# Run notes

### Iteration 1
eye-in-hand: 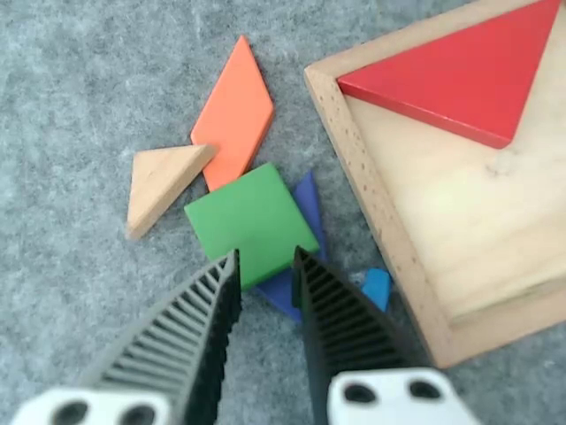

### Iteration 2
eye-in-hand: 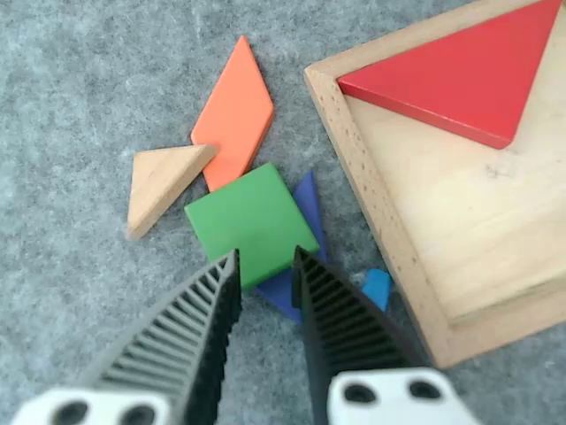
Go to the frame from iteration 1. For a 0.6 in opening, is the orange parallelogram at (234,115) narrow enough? no
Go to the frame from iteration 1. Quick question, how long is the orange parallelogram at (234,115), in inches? 1.9 in
